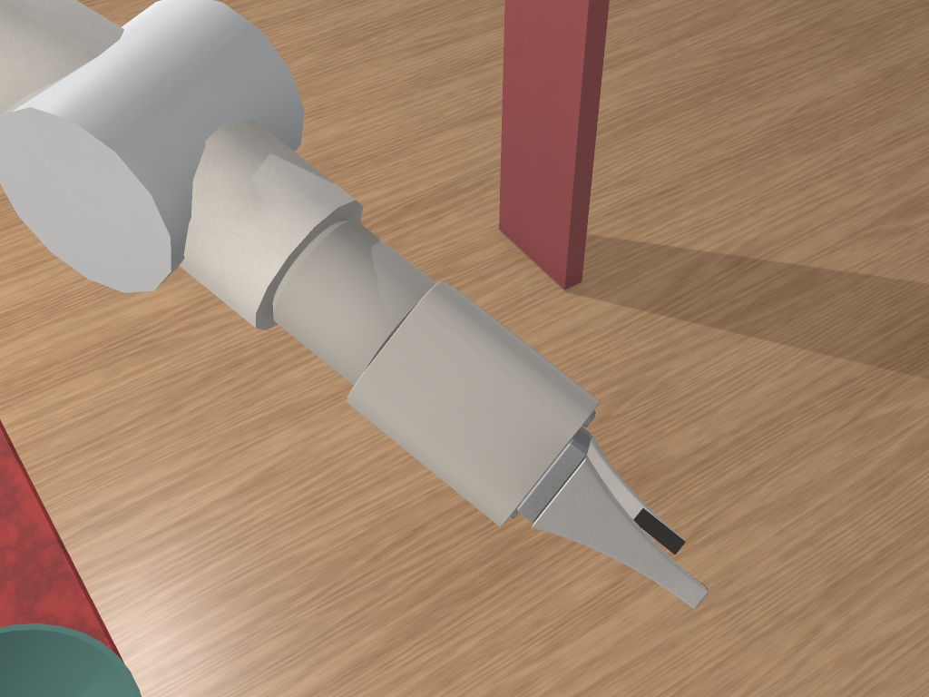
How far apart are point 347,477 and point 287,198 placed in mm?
1272

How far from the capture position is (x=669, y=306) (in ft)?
6.063

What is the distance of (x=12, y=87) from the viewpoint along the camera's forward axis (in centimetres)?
36.1

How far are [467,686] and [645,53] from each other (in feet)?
4.850

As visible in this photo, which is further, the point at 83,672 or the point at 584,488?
the point at 83,672

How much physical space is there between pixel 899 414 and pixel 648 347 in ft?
1.258

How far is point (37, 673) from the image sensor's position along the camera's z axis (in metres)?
0.510

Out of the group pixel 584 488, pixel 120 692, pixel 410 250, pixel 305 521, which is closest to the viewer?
pixel 584 488

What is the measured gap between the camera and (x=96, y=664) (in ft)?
1.650

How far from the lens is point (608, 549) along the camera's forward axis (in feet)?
0.998

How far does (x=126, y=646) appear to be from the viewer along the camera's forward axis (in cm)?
142.2

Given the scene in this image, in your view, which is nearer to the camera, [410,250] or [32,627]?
[32,627]

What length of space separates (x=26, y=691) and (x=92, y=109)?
11.48 inches

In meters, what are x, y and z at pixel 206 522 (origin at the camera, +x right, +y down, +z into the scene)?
(-0.353, 0.238, 1.553)

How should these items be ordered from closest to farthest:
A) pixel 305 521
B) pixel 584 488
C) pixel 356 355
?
pixel 584 488 → pixel 356 355 → pixel 305 521

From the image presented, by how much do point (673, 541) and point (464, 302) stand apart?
0.128m

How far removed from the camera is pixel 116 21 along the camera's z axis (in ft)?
8.117

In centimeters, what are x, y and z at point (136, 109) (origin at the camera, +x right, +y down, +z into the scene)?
(-10.1, -7.4, 35.0)

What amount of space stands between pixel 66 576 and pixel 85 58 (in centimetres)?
29.2

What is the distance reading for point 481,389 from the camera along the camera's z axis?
0.340 meters

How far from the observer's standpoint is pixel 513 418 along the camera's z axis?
33.8cm

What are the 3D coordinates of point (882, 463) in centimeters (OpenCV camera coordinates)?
(59.7, 16.4, 162.2)

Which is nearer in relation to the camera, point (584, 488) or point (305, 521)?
point (584, 488)
